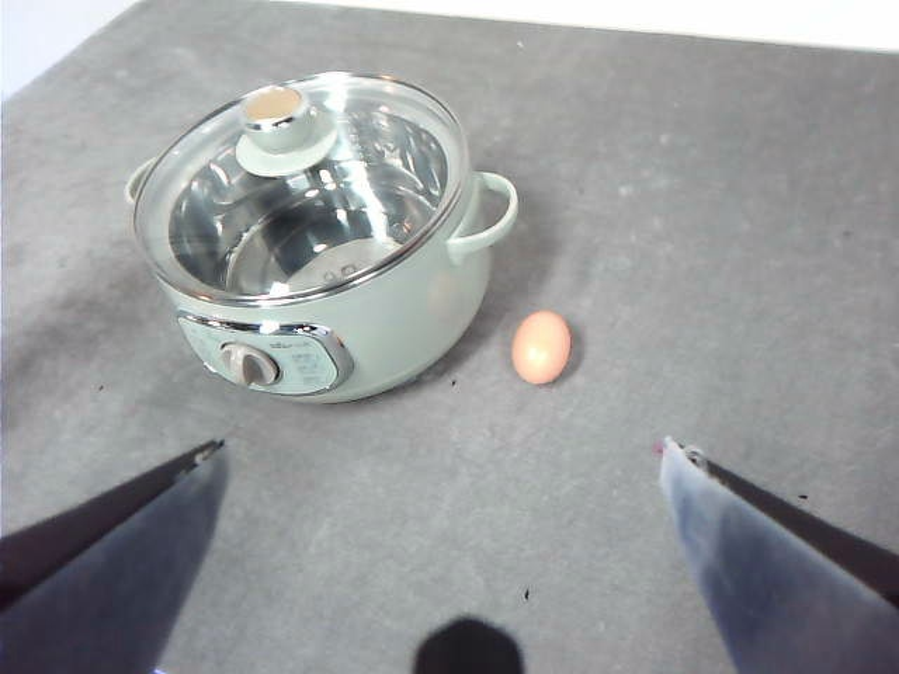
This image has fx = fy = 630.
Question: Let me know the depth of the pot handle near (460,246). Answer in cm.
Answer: 41.1

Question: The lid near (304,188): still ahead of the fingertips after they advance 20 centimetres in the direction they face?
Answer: Yes.

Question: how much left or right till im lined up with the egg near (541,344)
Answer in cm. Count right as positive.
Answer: 5.9

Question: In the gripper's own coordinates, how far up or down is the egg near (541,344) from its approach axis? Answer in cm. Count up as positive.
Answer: -9.9

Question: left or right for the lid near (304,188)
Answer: left

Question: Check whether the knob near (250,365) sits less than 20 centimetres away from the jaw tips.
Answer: No.

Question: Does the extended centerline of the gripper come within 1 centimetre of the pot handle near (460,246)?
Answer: No.

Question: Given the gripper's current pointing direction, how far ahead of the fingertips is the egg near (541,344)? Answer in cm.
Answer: 30.8

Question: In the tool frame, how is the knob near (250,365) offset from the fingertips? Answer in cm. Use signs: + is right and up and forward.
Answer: [-13.5, -9.5, 26.0]

